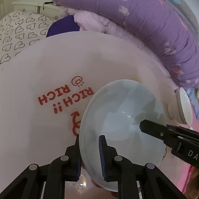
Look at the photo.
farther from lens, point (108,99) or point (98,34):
Point (98,34).
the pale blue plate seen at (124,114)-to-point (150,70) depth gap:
14.7 centimeters.
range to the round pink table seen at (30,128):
12.1 centimeters.
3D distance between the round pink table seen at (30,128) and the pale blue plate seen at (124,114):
13.7 centimeters.
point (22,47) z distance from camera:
55.4 centimeters.
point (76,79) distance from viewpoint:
17.8 centimeters.
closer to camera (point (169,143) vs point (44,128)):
Point (169,143).
